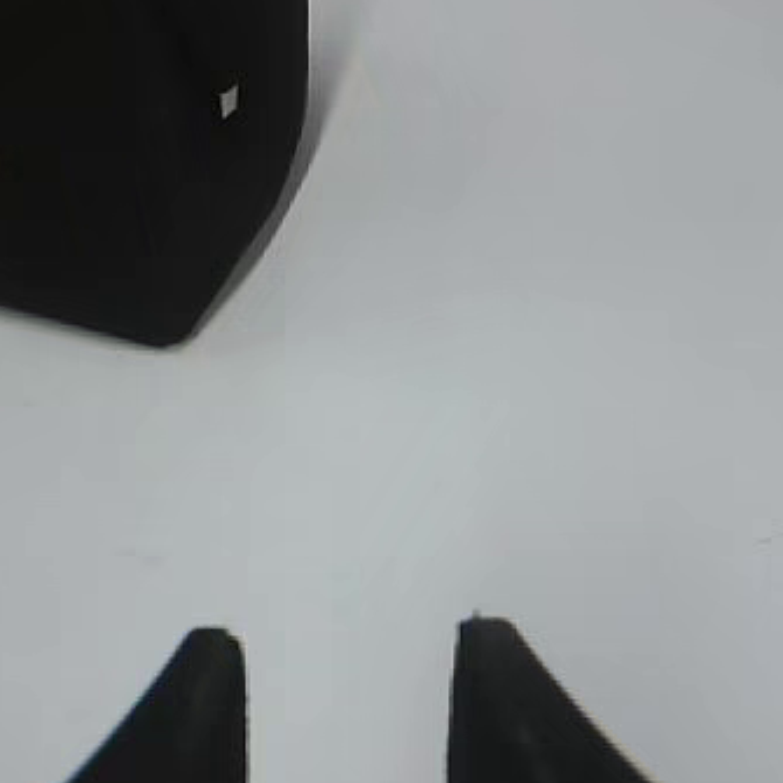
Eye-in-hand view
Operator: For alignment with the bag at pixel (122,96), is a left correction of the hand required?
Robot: Yes
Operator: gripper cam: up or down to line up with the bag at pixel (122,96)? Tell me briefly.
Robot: Up in the wrist-cam view.
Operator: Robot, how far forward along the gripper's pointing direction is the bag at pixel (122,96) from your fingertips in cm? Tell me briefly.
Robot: 24.4 cm in the pointing direction.
